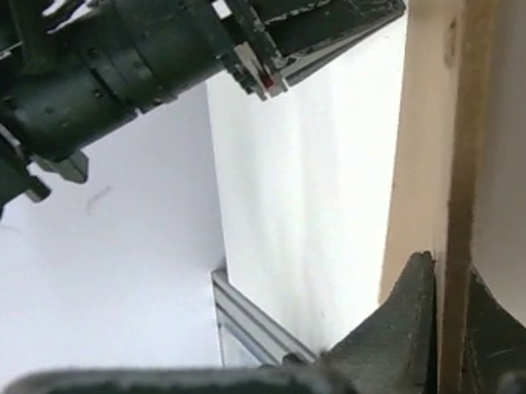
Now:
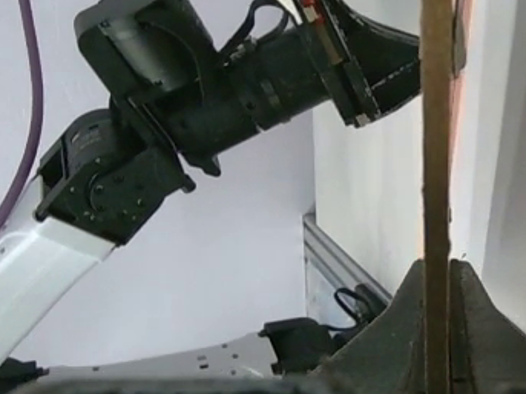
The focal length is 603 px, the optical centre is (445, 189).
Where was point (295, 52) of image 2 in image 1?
moved
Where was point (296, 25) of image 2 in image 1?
moved
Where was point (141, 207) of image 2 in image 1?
moved
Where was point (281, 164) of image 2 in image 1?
[179, 212]
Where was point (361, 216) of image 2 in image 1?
[282, 270]
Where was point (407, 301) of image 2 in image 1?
on the gripper
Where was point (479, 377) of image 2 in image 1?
on the gripper
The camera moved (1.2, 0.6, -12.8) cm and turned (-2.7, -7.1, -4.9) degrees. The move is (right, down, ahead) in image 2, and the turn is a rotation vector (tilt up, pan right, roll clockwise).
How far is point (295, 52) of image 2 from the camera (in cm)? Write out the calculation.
Same point in image 1: it moved, so can't triangulate
Depth ≈ 39.5 cm
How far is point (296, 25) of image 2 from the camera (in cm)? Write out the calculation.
Same point in image 1: it moved, so can't triangulate
Depth ≈ 38.9 cm
